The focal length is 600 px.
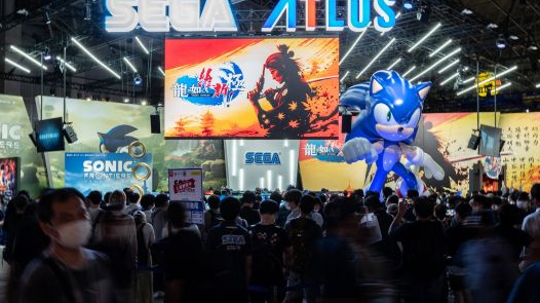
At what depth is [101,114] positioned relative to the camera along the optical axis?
2150cm

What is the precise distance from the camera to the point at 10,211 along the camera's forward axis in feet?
25.5

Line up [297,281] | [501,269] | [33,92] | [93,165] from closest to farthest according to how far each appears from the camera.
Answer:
1. [501,269]
2. [297,281]
3. [93,165]
4. [33,92]

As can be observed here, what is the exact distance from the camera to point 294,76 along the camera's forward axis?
1634cm

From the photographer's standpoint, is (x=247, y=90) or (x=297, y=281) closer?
(x=297, y=281)

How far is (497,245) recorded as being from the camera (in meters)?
4.35

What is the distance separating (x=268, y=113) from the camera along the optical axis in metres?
16.3

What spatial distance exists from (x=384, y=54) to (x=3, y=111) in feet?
47.0

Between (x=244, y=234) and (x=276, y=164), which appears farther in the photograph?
(x=276, y=164)

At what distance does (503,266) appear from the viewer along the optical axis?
14.2 feet

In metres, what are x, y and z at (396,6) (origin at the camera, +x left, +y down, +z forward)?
(-3.78, -4.31, 18.19)

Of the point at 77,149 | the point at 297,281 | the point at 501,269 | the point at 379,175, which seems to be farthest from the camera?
the point at 77,149

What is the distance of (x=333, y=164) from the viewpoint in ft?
78.2

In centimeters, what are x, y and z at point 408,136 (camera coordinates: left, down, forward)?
(-353, -39, 1558)

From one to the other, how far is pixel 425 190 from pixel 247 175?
7.78 meters

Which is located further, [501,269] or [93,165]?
[93,165]

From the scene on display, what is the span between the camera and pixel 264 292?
573 centimetres

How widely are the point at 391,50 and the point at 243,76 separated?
31.2 ft

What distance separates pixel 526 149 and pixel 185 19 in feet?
45.0

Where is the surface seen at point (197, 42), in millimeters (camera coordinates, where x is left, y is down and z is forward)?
(1962, -2948, 16379)

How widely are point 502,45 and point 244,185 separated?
9.85 metres

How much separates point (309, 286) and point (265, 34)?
1147 centimetres

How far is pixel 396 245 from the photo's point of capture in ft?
20.9
